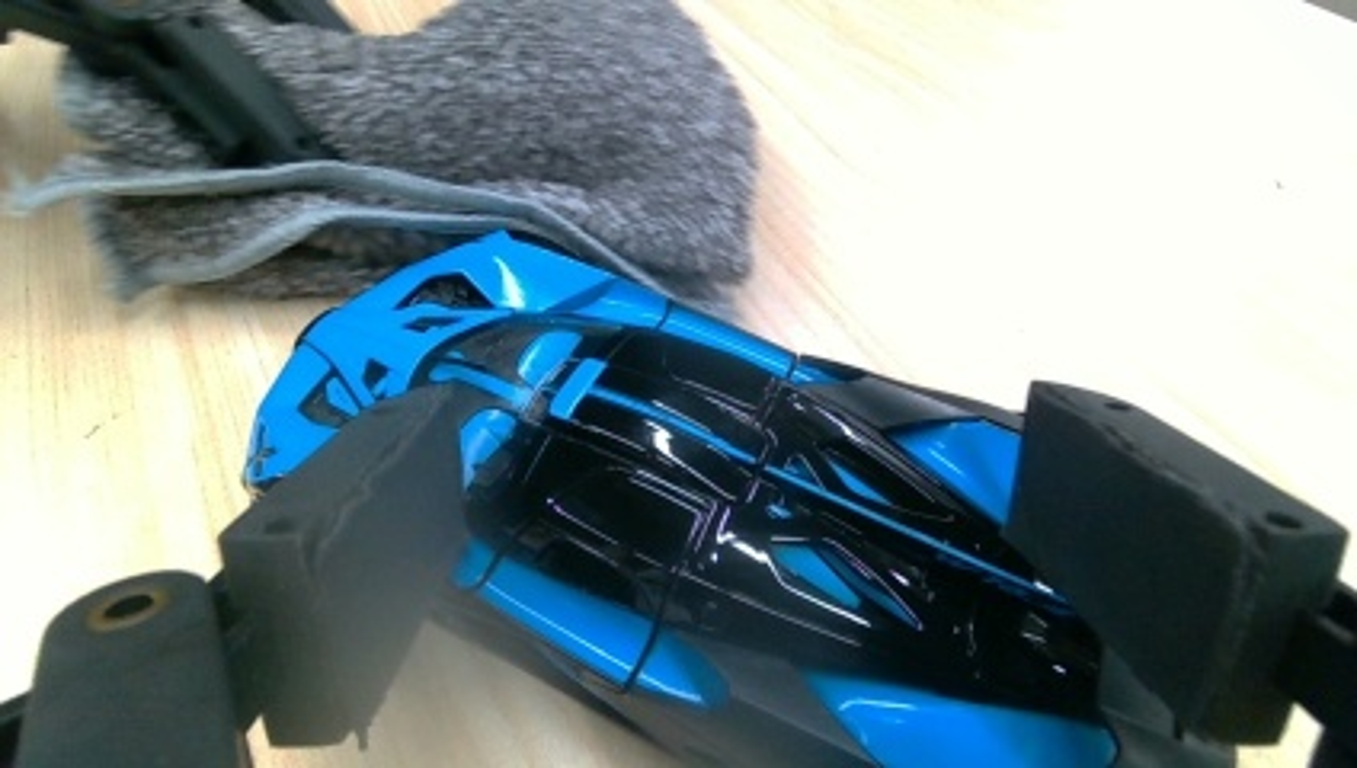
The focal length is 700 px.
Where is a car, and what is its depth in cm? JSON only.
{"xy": [737, 555], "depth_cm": 8.0}
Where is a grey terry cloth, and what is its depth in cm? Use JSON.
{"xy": [545, 116], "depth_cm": 13.8}
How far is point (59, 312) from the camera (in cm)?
15.6
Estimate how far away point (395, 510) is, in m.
0.07
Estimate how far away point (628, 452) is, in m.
0.09
